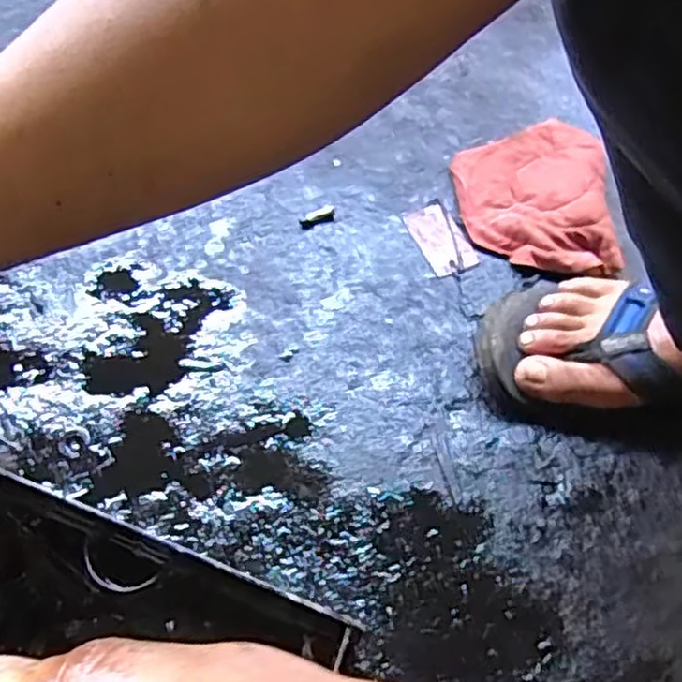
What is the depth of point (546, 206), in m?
0.607
